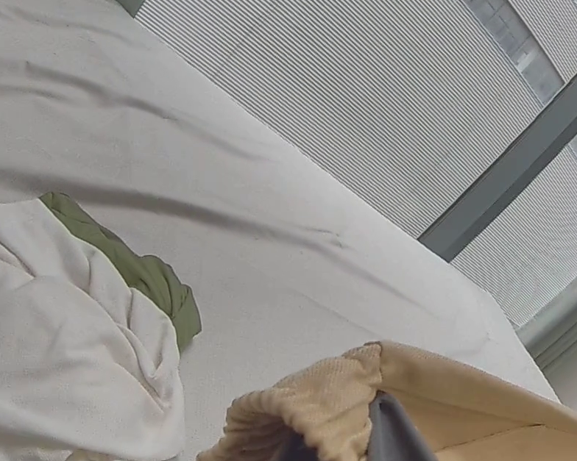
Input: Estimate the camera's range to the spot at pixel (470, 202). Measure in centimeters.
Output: 136.8 centimeters
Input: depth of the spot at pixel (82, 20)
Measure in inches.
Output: 25.5 inches
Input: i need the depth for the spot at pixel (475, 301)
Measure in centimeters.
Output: 123.3 centimeters
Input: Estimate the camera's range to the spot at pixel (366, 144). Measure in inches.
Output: 49.2 inches
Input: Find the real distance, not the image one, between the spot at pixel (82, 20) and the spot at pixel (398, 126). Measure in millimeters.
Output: 982 millimeters
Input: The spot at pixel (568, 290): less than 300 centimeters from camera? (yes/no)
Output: Yes
